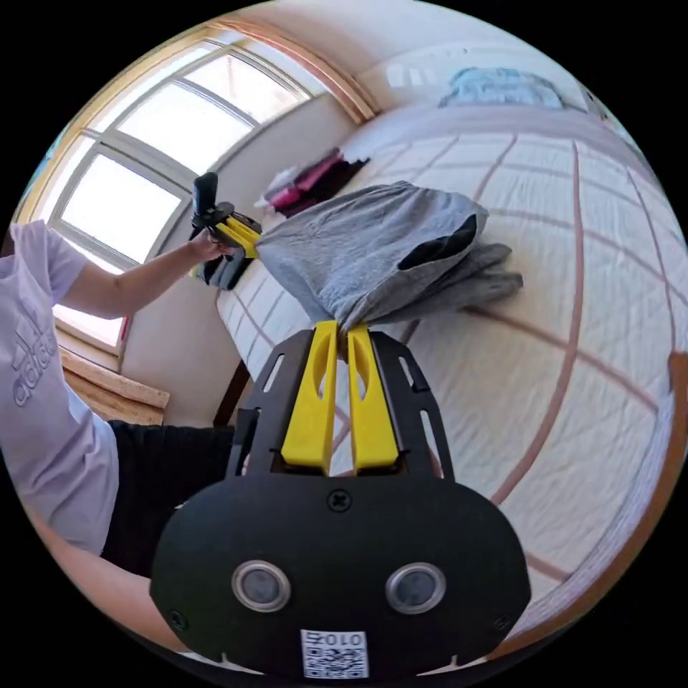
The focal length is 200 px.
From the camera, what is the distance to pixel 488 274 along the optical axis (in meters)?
0.202

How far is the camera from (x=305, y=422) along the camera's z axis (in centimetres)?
7.0

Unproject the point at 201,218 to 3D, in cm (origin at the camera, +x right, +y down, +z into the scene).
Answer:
(-28.2, -26.2, 27.9)

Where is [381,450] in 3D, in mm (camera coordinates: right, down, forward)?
(12, 33, 63)

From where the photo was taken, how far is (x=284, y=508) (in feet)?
0.139

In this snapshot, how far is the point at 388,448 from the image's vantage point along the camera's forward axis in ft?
0.207

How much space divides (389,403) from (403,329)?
0.637 feet

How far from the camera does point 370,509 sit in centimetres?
4.3

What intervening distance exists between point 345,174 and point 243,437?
90.5 cm

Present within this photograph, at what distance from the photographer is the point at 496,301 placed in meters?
0.197

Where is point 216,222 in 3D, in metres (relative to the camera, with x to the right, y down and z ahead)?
(-0.240, -0.242, 0.284)

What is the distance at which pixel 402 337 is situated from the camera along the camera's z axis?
25.1 cm

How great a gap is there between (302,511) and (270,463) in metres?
0.021

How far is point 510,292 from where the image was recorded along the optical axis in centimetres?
18.8

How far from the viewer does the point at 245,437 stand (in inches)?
2.57
